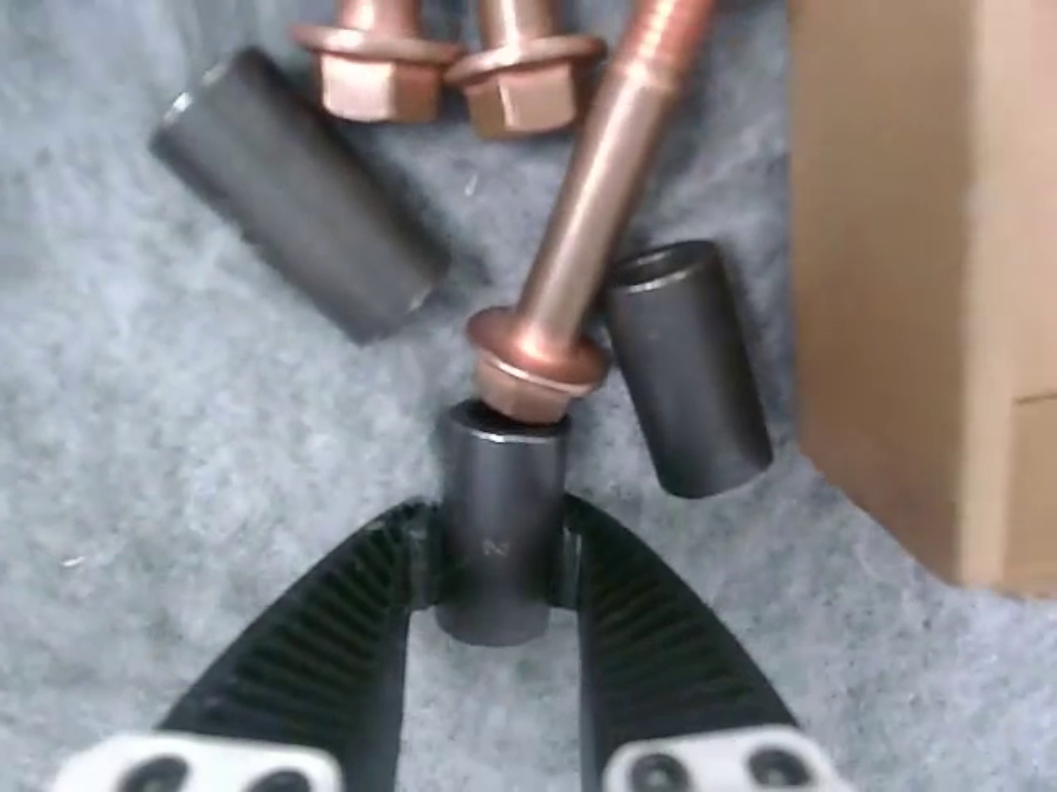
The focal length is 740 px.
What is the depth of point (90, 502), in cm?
11.1
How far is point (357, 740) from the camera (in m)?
0.080
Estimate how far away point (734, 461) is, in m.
0.109
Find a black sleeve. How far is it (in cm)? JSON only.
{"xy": [499, 497], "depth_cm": 10.5}
